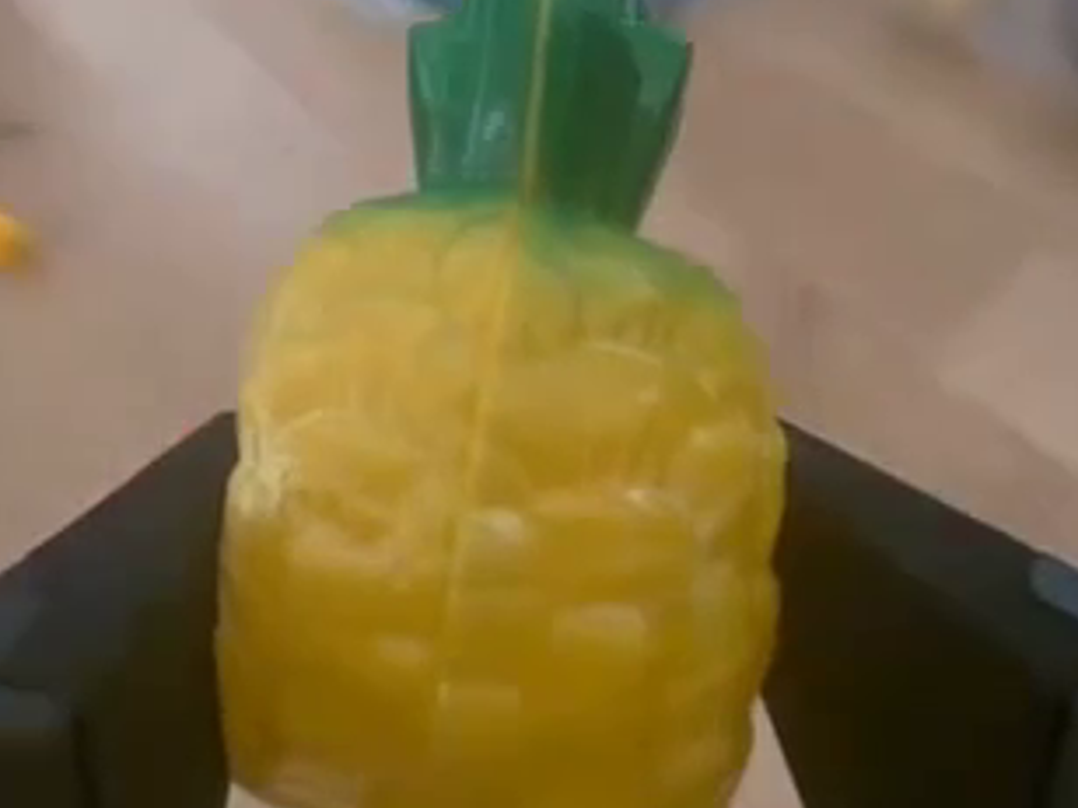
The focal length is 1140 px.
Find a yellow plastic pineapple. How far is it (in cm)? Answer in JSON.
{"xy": [502, 596], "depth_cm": 7.8}
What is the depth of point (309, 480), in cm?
8.3
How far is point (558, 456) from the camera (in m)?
0.080
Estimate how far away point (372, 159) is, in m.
0.329
